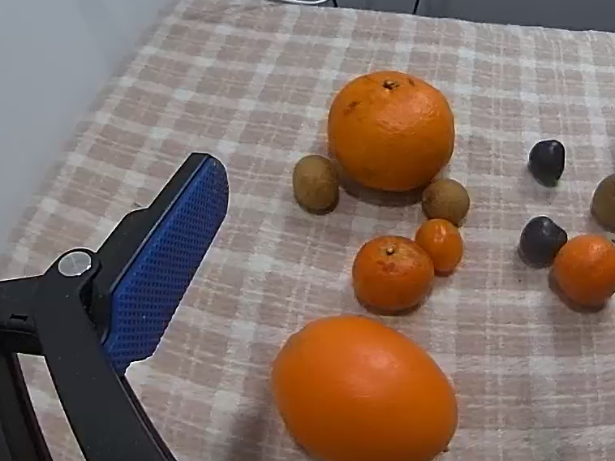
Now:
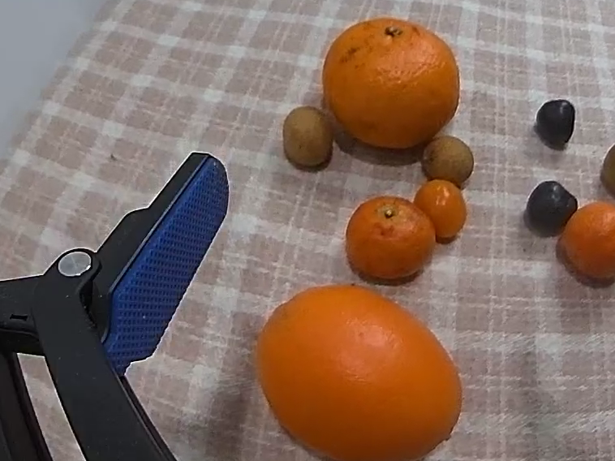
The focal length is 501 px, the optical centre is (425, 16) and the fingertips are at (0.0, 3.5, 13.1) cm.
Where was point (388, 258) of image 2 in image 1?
[391, 291]
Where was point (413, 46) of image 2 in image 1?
[410, 98]
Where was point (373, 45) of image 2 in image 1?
[373, 98]
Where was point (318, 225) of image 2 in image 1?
[327, 263]
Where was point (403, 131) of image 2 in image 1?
[403, 176]
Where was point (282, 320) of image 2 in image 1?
[295, 347]
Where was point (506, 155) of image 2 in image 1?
[501, 194]
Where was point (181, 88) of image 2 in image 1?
[197, 139]
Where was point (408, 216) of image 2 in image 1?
[408, 253]
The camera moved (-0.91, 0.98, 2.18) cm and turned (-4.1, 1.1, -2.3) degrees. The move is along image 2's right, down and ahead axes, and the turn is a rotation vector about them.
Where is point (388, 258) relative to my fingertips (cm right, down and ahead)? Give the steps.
Match in image 1: (391, 291)
Lens distortion: too large to triangulate
Depth by eye ≈ 19.3 cm
Right of the camera ≈ -1.6 cm
Down from the camera ≈ 10.2 cm
From the fingertips = (right, down, depth) − fingertips = (-1.6, 10.2, 19.3) − (0.0, 3.5, 13.1) = (-1.6, 6.7, 6.2) cm
Would closing now pinch that exact spot? no
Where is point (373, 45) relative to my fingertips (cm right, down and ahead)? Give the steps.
Match in image 1: (373, 98)
Lens distortion: too large to triangulate
Depth by eye ≈ 25.0 cm
Right of the camera = (x − centre x) × depth ÷ focal length = (373 − 425) × 25.0 ÷ 501 = -2.6 cm
Down from the camera = (y − centre y) × depth ÷ focal length = (45 − 16) × 25.0 ÷ 501 = 1.4 cm
From the fingertips = (right, down, depth) − fingertips = (-2.6, 1.4, 25.0) − (0.0, 3.5, 13.1) = (-2.6, -2.1, 11.9) cm
Would closing now pinch that exact spot? no
